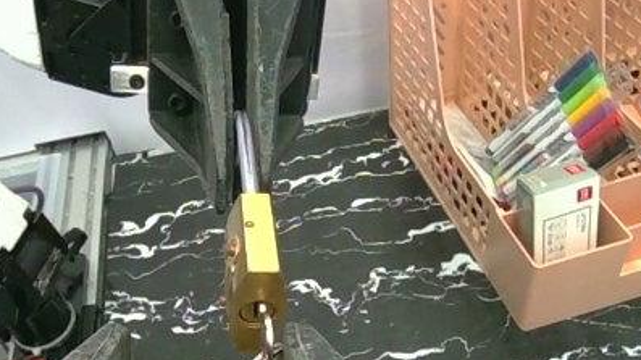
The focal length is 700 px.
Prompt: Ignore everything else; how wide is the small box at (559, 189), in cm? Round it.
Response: 6

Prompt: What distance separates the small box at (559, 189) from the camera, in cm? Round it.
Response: 54

